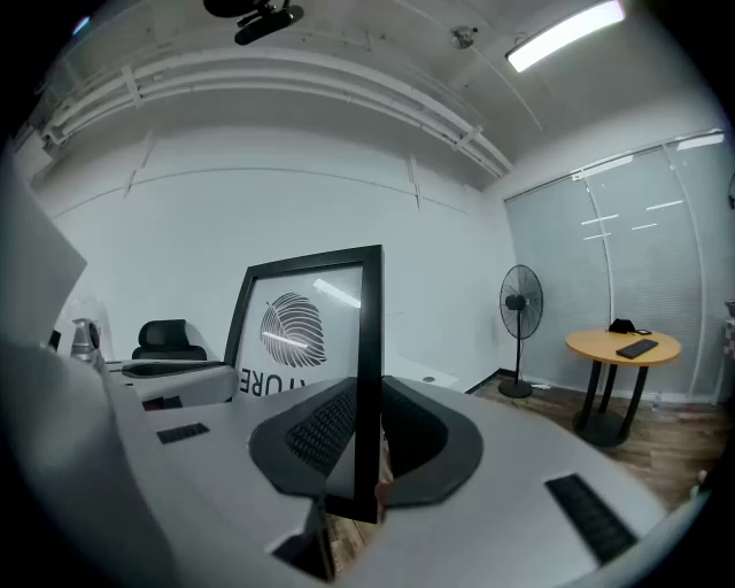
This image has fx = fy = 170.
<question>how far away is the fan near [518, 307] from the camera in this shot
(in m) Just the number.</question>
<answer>1.56</answer>
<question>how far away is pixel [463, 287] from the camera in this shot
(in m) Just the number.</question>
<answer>1.73</answer>
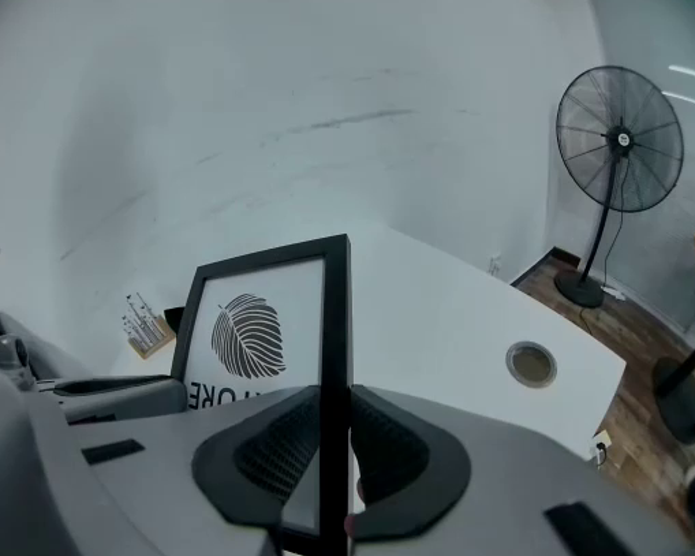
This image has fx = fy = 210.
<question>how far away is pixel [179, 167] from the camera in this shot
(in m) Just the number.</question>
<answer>0.33</answer>
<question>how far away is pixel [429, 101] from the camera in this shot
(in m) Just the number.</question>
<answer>0.49</answer>
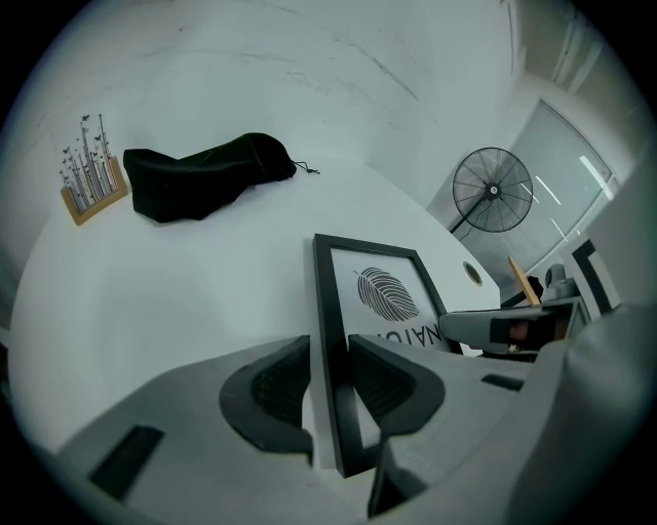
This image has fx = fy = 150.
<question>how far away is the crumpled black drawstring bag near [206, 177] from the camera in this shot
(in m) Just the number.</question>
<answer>0.13</answer>
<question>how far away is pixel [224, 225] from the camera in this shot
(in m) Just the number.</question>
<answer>0.15</answer>
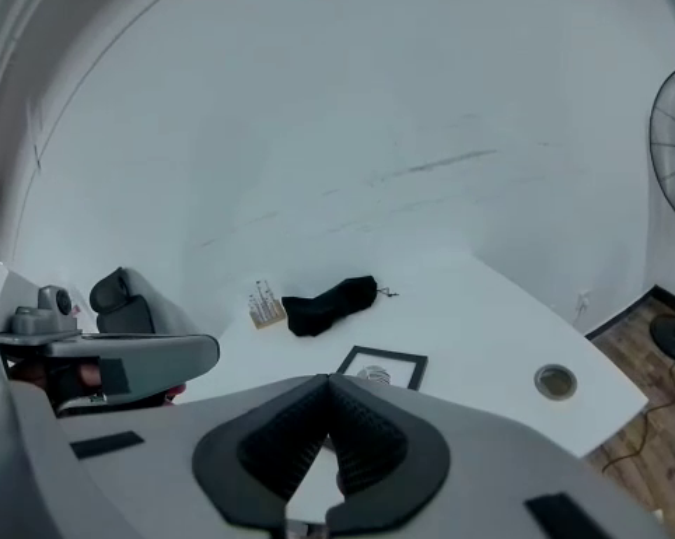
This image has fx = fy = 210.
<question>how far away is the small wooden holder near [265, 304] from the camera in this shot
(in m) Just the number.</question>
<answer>0.66</answer>
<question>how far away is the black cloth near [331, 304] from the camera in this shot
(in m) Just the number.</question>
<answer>0.57</answer>
